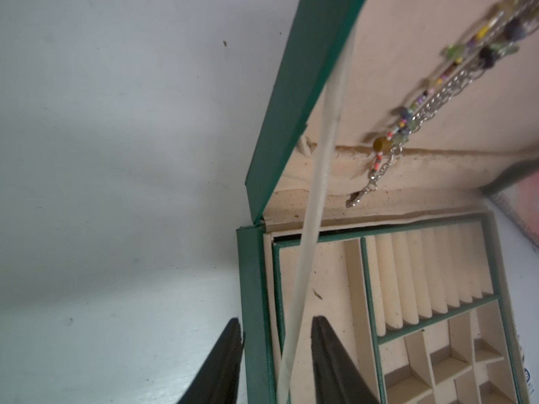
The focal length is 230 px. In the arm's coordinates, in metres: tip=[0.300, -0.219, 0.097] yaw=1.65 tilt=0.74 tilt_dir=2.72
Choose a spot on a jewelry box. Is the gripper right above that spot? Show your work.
Jewelry box: pixel (253, 296)
Spot straight below the gripper: (254, 305)
Error right in the picture ≈ 0.004 m
Error up in the picture ≈ 0.002 m
Picture right, in the arm's axes = (cos(yaw), sin(yaw)) = (cos(1.65), sin(1.65)) = (-0.079, 0.997)
Picture up, in the arm's axes = (-sin(yaw), cos(yaw)) = (-0.997, -0.079)
Move = error right × picture right + error up × picture up = 0.004 × (-0.079, 0.997) + 0.002 × (-0.997, -0.079) = (-0.002, 0.004) m
Target = tip + move = (0.300, -0.219) + (-0.002, 0.004) = (0.298, -0.215) m
Distance to move = √((-0.002)² + 0.004²) = 0.004 m
Lined up (within 0.02 m)? 0.004 < 0.02, so yes
